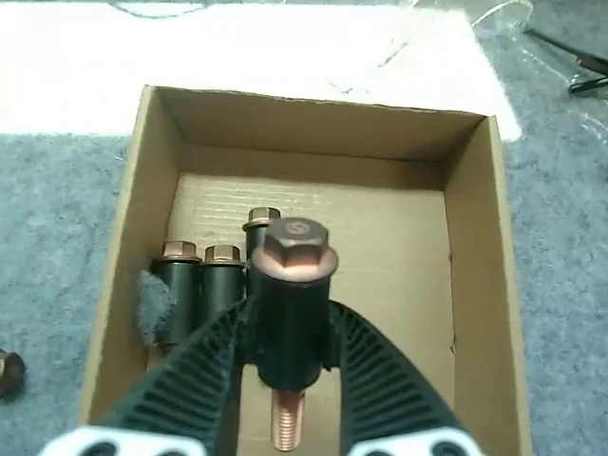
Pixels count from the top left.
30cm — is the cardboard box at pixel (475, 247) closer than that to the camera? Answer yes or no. Yes.
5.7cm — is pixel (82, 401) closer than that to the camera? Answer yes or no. No.
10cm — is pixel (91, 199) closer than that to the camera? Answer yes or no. No.
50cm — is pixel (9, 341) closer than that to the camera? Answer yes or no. Yes.
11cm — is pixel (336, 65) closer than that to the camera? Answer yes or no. No.
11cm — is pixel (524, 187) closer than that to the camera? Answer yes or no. No.
